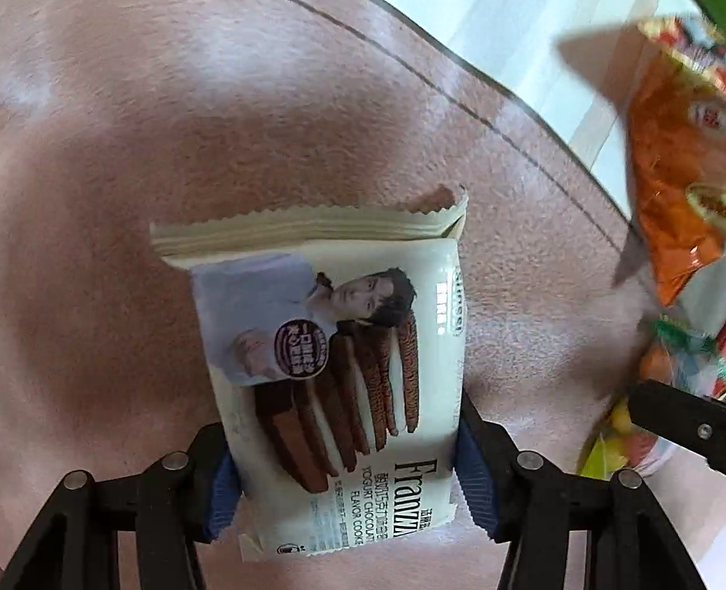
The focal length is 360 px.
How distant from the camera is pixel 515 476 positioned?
0.07 m

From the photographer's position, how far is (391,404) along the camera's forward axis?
3.35 inches

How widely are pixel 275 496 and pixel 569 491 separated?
72mm

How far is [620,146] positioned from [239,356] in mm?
135

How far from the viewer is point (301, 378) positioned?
0.08 metres

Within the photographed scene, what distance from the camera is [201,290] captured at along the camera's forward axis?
7.1cm

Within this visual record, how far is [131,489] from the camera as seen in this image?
2.48 inches

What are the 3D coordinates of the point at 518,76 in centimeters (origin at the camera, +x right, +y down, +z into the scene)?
(4.5, -6.3, 8.4)

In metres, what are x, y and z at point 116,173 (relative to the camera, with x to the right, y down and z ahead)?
(-0.067, -0.033, 0.079)

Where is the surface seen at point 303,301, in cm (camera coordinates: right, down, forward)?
(-1.3, 0.1, 7.6)

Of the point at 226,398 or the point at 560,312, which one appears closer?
the point at 226,398

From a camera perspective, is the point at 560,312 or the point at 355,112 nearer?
the point at 355,112

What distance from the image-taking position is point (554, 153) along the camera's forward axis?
0.10 meters

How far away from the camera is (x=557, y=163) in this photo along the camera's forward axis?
97mm

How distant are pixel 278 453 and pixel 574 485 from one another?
0.234 feet

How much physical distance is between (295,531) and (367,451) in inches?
1.35

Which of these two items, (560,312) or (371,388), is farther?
(560,312)

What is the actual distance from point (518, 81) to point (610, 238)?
0.07 m

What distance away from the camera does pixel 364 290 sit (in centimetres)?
8.1

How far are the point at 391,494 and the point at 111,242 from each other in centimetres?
10.7

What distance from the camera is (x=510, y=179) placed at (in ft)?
0.32
